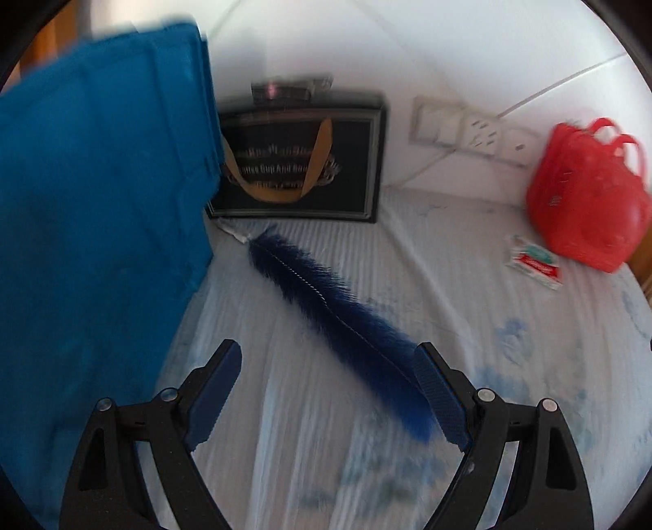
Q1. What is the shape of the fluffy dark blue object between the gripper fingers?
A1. Long and narrow, like a feather

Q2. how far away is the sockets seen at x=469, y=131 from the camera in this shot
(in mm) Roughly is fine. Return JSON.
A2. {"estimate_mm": 277}

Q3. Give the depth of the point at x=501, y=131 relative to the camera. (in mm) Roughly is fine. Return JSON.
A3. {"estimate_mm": 259}

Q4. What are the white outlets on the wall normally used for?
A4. Plugging in electrical devices

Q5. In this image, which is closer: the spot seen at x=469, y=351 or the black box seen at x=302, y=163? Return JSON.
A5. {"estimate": "spot seen at x=469, y=351"}

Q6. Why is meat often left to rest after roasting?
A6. So it keeps its juices

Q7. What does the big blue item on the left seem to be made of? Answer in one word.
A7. Fabric

